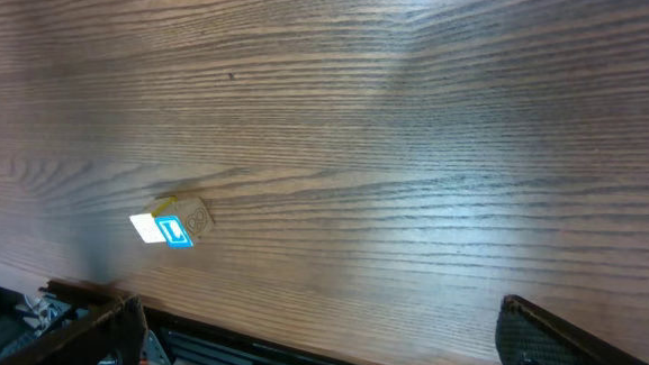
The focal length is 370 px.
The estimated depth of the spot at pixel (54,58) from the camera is 30 centimetres.
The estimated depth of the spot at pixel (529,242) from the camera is 22 centimetres.
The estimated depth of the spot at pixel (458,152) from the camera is 21 centimetres.
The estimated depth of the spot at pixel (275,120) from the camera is 24 centimetres.
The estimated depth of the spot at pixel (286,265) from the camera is 31 centimetres.
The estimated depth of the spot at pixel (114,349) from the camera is 8 centimetres.
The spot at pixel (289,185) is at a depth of 27 centimetres.
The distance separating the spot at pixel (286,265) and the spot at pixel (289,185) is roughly 8 centimetres.
